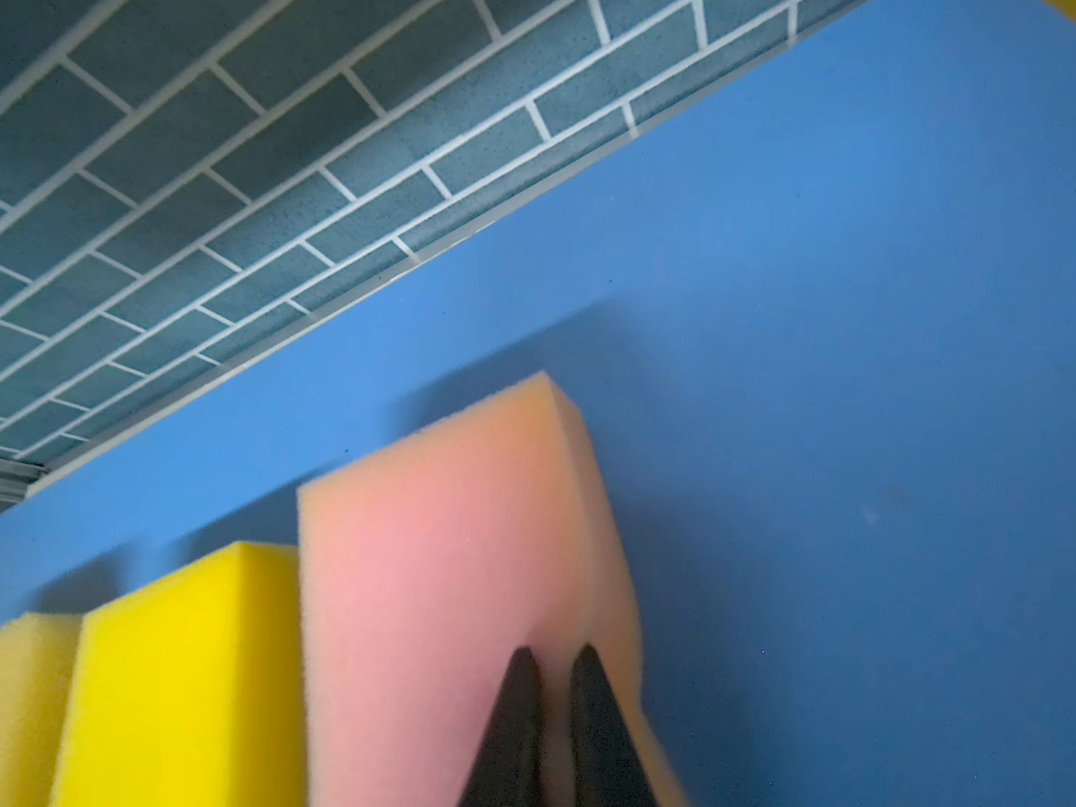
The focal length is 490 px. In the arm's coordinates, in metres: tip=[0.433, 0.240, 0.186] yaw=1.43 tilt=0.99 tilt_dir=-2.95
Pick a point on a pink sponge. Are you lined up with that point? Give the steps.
Pink sponge: at (442, 575)
Going straight down, the gripper lands at: (593, 665)
Gap right in the picture ≈ -0.019 m
Gap up in the picture ≈ 0.017 m
Picture right, in the arm's axes = (cos(yaw), sin(yaw)) = (cos(1.43), sin(1.43)) = (0.140, 0.990)
Picture up, in the arm's axes = (-sin(yaw), cos(yaw)) = (-0.990, 0.140)
Move = gap right · picture right + gap up · picture up = -0.019 · (0.140, 0.990) + 0.017 · (-0.990, 0.140) = (-0.019, -0.016) m
Target = tip + move = (0.433, 0.240) + (-0.019, -0.016) = (0.414, 0.224) m
Length of the move = √((-0.019)² + (-0.016)²) = 0.025 m
Lined up (within 0.02 m)? 0.025 ≥ 0.02, so no
